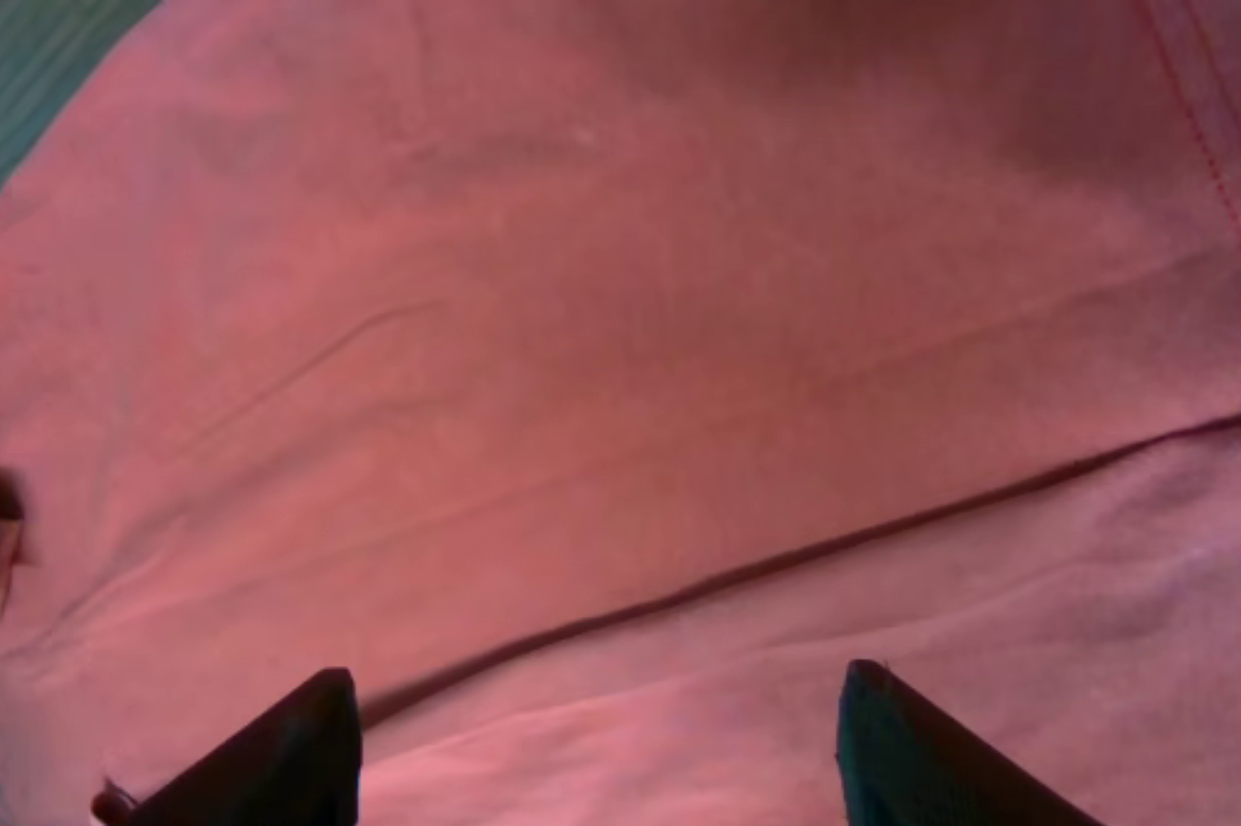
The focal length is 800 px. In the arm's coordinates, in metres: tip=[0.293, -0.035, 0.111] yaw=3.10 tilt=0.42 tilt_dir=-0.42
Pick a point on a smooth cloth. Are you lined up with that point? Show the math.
Smooth cloth: pixel (462, 317)
Going straight down, the gripper lands at: (781, 452)
Error right in the picture ≈ -0.093 m
Error up in the picture ≈ 0.029 m
Picture right, in the arm's axes = (cos(yaw), sin(yaw)) = (cos(3.10), sin(3.10)) = (-0.999, 0.042)
Picture up, in the arm's axes = (-sin(yaw), cos(yaw)) = (-0.042, -0.999)
Move = error right × picture right + error up × picture up = -0.093 × (-0.999, 0.042) + 0.029 × (-0.042, -0.999) = (0.092, -0.033) m
Goal = tip + move = (0.293, -0.035) + (0.092, -0.033) = (0.385, -0.068) m
Distance to move = √(0.092² + (-0.033)²) = 0.098 m
Lined up (within 0.02 m)? 0.098 ≥ 0.02, so no
